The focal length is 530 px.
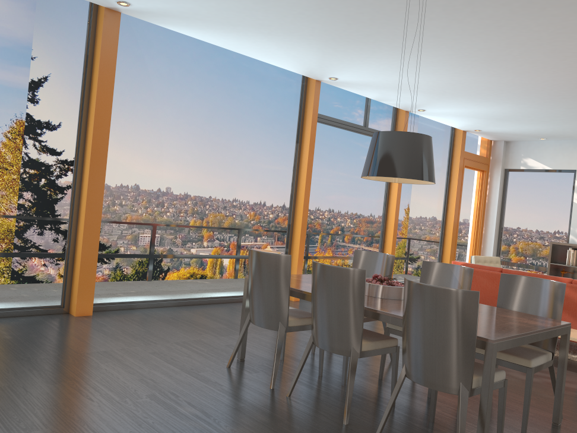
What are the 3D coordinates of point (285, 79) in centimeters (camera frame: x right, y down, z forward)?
(-4, -190, 729)

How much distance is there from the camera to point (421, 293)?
9.59 feet

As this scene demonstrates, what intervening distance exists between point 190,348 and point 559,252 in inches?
316

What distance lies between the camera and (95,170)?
5356 mm

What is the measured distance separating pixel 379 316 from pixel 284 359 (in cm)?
141

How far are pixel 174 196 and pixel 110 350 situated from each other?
2319mm

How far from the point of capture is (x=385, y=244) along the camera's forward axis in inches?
357

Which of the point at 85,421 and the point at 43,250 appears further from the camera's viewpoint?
the point at 43,250

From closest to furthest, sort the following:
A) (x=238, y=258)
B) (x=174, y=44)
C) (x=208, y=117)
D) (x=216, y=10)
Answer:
(x=216, y=10)
(x=174, y=44)
(x=208, y=117)
(x=238, y=258)

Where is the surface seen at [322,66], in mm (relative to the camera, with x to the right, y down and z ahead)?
(434, -1913, 6691)

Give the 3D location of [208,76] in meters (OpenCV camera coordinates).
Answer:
(-0.98, -1.71, 6.42)

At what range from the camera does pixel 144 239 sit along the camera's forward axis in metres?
6.01

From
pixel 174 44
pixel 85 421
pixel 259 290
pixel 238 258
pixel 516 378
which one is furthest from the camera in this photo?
pixel 238 258

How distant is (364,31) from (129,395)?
156 inches

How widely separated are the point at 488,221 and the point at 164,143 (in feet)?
25.2

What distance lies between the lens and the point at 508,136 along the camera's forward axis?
10.4 metres

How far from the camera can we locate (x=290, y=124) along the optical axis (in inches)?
292

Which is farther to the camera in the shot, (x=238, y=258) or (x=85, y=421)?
(x=238, y=258)

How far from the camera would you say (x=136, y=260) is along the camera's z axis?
597cm

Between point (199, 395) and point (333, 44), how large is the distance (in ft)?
13.0

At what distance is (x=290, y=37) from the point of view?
18.7ft

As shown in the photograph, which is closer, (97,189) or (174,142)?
(97,189)

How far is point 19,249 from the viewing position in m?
5.11
